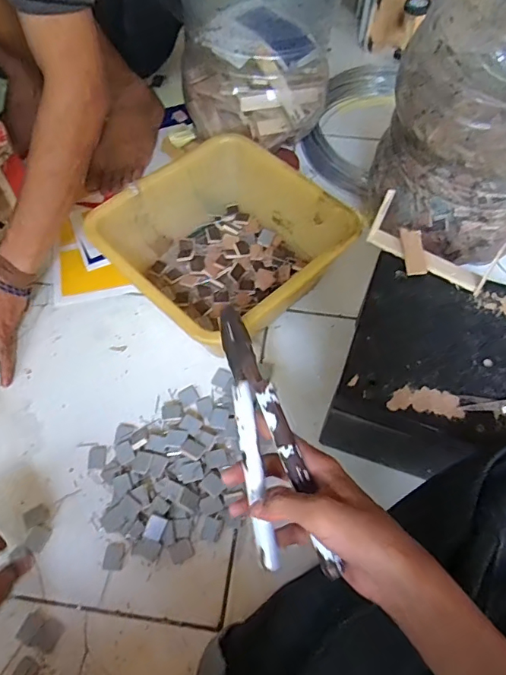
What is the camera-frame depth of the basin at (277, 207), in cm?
67.4
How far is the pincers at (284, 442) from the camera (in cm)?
39.6
